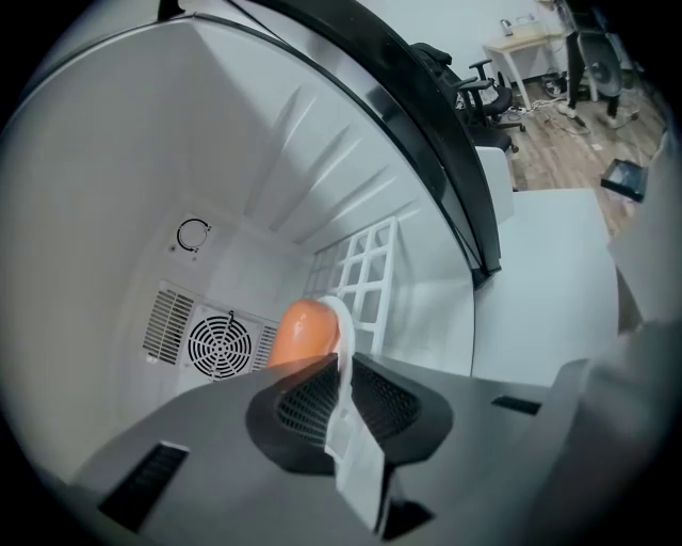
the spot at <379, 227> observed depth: 0.160 meters
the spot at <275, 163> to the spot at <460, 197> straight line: 0.176 meters
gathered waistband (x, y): gathered waistband not visible
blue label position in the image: no blue label in view
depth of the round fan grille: 0.171 meters
